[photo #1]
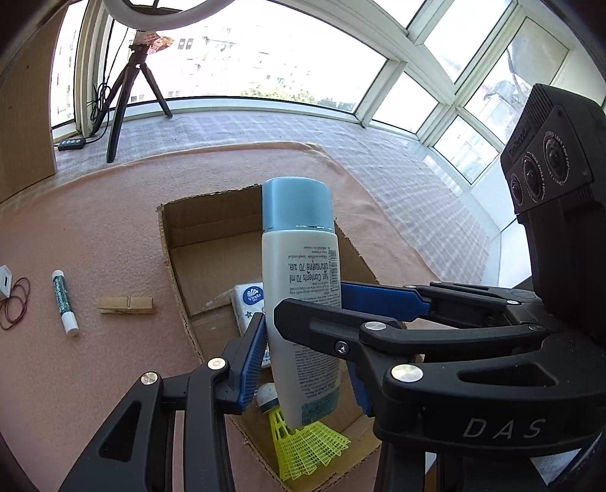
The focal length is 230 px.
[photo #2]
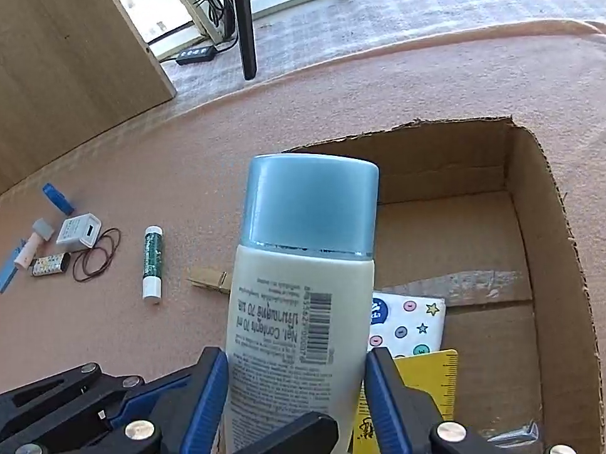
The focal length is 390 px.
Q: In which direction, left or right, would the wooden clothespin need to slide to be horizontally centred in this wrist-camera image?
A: right
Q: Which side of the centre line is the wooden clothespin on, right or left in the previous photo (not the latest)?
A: left
